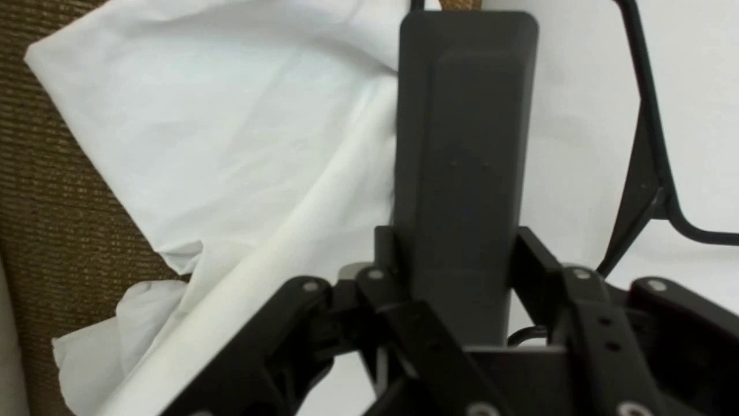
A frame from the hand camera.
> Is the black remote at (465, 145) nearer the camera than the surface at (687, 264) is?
yep
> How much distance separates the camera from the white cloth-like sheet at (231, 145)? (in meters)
approx. 0.192 meters
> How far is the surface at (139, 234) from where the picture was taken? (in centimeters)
approx. 20.5 centimeters
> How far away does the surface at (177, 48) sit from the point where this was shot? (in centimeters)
approx. 17.3 centimeters
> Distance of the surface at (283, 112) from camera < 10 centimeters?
nope
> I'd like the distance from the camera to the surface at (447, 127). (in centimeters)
approx. 13.4 centimeters
